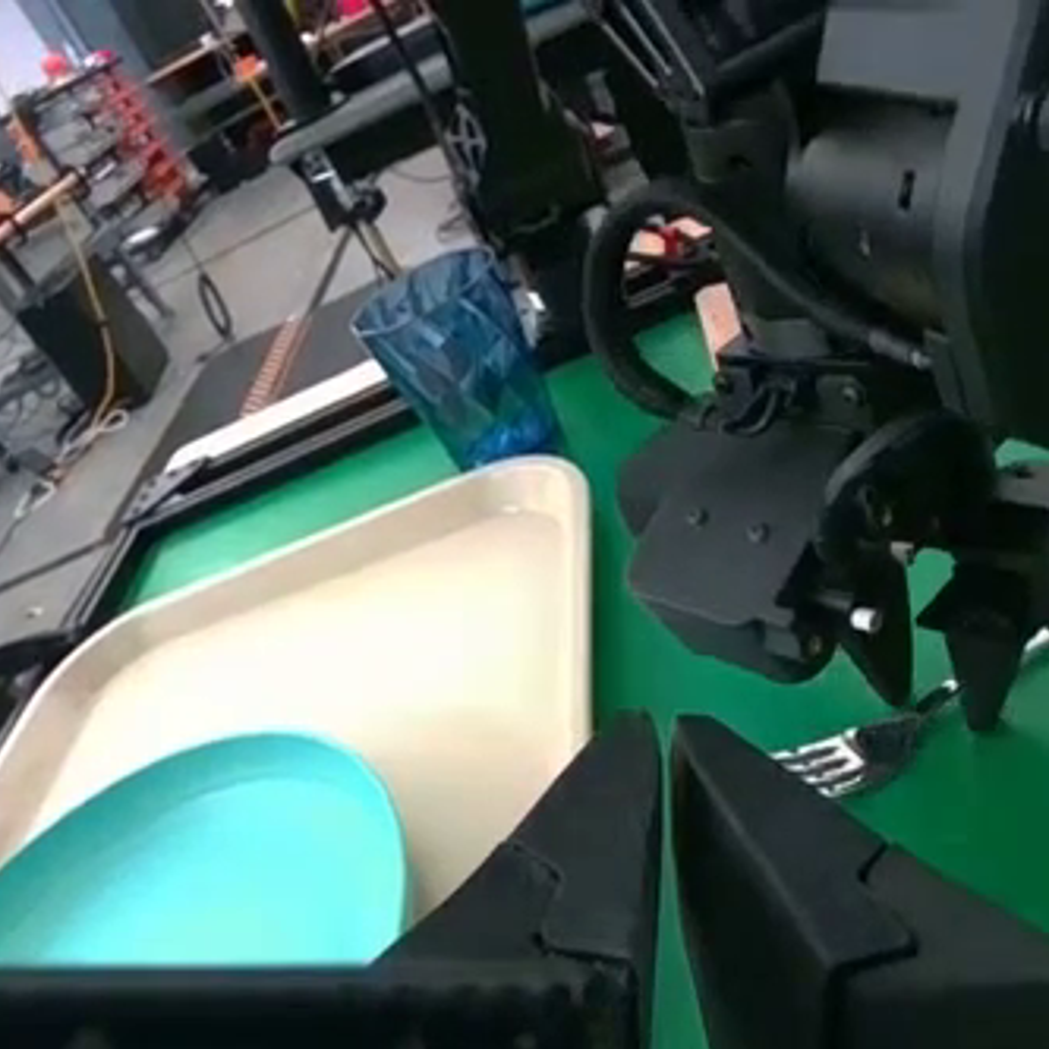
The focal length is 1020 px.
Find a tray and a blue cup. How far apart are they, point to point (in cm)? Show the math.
Tray: pixel (392, 641), depth ≈ 51.7 cm
Blue cup: pixel (442, 335), depth ≈ 54.4 cm
Difference across the image ≈ 16.2 cm
Depth difference = 54.4 - 51.7 = 2.7 cm
Straight-line distance = √(difference across the image² + depth difference²) = √(16.2² + 2.7²) = 16.4 cm
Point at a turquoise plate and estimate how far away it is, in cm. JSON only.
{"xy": [225, 864], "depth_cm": 42.6}
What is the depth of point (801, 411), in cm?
25.0
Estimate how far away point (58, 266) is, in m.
4.763
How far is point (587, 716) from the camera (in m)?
0.382
